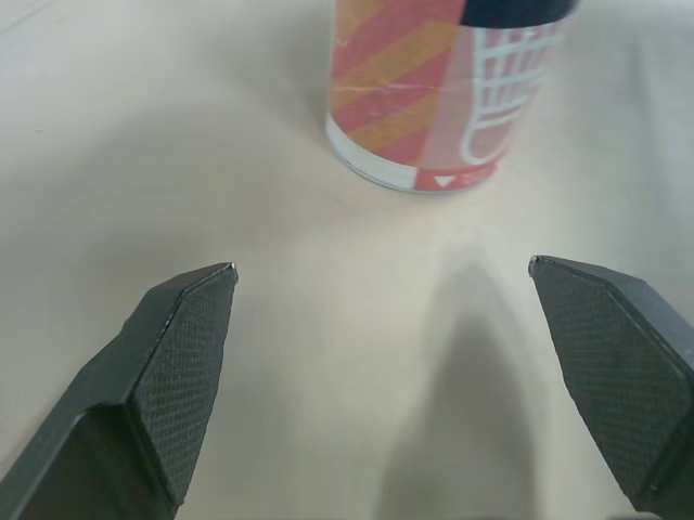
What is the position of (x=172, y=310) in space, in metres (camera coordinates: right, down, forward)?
(-0.028, 0.008, 0.068)

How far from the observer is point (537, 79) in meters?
0.11

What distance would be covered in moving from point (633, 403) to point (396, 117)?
8.8cm

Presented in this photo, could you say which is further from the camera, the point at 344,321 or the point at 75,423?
the point at 344,321

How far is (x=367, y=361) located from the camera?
0.332ft

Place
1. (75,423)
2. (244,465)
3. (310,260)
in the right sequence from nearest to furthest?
(75,423), (244,465), (310,260)

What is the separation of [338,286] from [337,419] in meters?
0.04

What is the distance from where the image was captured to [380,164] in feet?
0.45

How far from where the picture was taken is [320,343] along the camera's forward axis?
0.337 feet

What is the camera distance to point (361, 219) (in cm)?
12.9

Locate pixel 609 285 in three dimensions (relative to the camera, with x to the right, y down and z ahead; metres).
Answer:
(0.045, 0.004, 0.072)

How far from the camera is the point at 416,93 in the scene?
110 mm

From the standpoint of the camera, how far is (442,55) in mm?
99

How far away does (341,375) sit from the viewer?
0.10 meters

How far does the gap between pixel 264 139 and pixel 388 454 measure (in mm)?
109

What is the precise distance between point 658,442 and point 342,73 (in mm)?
112

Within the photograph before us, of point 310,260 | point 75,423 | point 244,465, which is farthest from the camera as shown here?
point 310,260

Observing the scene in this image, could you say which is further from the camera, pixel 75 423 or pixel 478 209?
pixel 478 209

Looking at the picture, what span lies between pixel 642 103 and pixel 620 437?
170 millimetres

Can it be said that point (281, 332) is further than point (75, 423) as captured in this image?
Yes

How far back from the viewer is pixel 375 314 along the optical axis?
0.11 m

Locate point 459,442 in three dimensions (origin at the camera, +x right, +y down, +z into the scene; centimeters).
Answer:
(2.4, 3.9, 9.1)

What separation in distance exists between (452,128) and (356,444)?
0.09m
